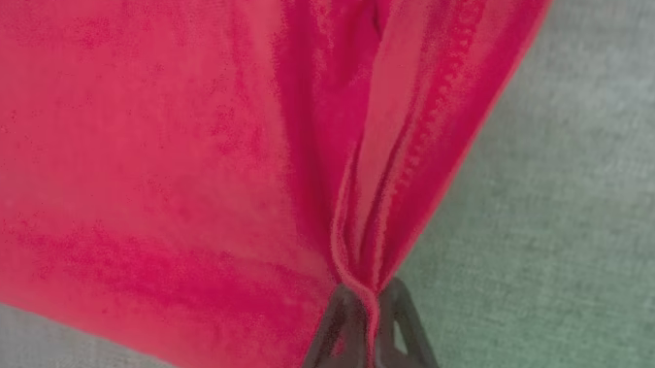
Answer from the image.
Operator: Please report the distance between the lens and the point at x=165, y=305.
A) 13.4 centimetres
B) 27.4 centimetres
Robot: A
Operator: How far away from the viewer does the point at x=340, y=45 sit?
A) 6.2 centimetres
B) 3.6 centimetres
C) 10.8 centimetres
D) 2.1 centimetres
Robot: C
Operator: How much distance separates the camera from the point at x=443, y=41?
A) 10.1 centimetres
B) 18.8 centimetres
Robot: A
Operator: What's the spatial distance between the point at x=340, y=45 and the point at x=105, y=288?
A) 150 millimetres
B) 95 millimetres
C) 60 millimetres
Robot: B
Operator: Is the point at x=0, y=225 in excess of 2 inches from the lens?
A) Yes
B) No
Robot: A
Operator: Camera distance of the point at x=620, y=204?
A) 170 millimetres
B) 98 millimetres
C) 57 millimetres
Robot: B
